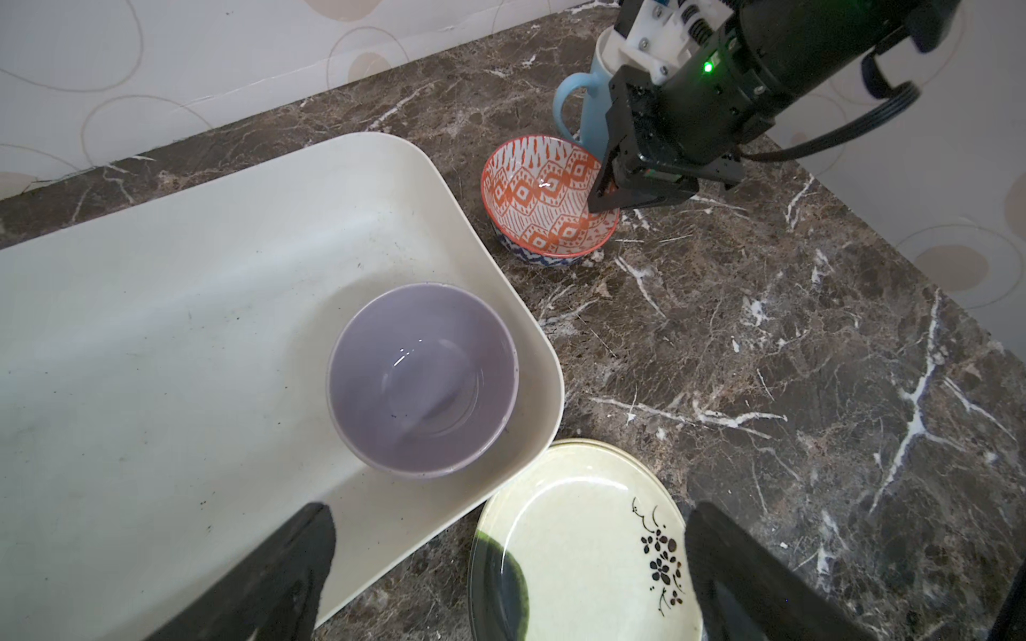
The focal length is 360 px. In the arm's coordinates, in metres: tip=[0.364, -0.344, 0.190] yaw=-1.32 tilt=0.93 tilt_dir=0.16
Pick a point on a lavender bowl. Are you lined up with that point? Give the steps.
Lavender bowl: at (422, 366)
Where the gripper would land if lowered vertically: (479, 517)
Gap right in the image ≈ -0.046 m
Gap up in the image ≈ 0.096 m
Image right, in the arm's axes = (cos(yaw), sin(yaw)) = (cos(-1.32), sin(-1.32)) = (0.248, -0.969)
Image up, in the arm's axes = (-sin(yaw), cos(yaw)) = (0.969, 0.248)
Move = gap right × image right + gap up × image up = -0.046 × (0.248, -0.969) + 0.096 × (0.969, 0.248) = (0.082, 0.068) m
Target = tip + move = (0.364, -0.344) + (0.082, 0.068) = (0.446, -0.276) m
Length of the move = √(0.082² + 0.068²) = 0.107 m
Lined up (within 0.02 m)? 0.107 ≥ 0.02, so no
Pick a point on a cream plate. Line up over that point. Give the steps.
Cream plate: at (578, 564)
Where the gripper would land if lowered vertically: (479, 517)
Gap right in the image ≈ 0.068 m
Gap up in the image ≈ -0.027 m
Image right, in the arm's axes = (cos(yaw), sin(yaw)) = (cos(-1.32), sin(-1.32)) = (0.248, -0.969)
Image up, in the arm's axes = (-sin(yaw), cos(yaw)) = (0.969, 0.248)
Move = gap right × image right + gap up × image up = 0.068 × (0.248, -0.969) + (-0.027) × (0.969, 0.248) = (-0.009, -0.073) m
Target = tip + move = (0.364, -0.344) + (-0.009, -0.073) = (0.355, -0.417) m
Length of the move = √((-0.009)² + (-0.073)²) = 0.074 m
Lined up already (within 0.02 m)? 0.074 ≥ 0.02, so no
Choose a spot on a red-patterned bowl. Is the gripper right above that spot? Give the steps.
Red-patterned bowl: at (539, 172)
Where the gripper would land if lowered vertically: (479, 517)
Gap right in the image ≈ 0.049 m
Gap up in the image ≈ 0.275 m
Image right, in the arm's axes = (cos(yaw), sin(yaw)) = (cos(-1.32), sin(-1.32)) = (0.248, -0.969)
Image up, in the arm's axes = (-sin(yaw), cos(yaw)) = (0.969, 0.248)
Move = gap right × image right + gap up × image up = 0.049 × (0.248, -0.969) + 0.275 × (0.969, 0.248) = (0.279, 0.021) m
Target = tip + move = (0.364, -0.344) + (0.279, 0.021) = (0.643, -0.323) m
Length of the move = √(0.279² + 0.021²) = 0.280 m
Lined up (within 0.02 m)? 0.280 ≥ 0.02, so no
